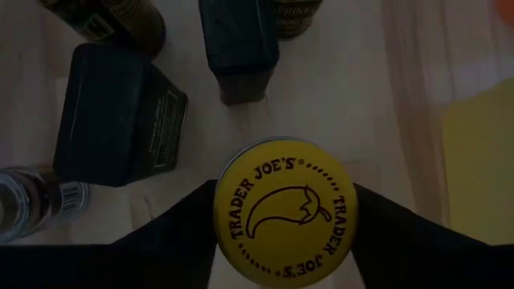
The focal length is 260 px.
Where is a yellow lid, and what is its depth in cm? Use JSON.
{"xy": [286, 199], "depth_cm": 8.0}
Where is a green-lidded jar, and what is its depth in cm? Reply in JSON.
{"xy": [122, 23], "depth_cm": 13.4}
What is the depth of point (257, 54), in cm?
10.9
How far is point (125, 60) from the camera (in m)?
0.106
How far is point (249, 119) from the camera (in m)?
0.192
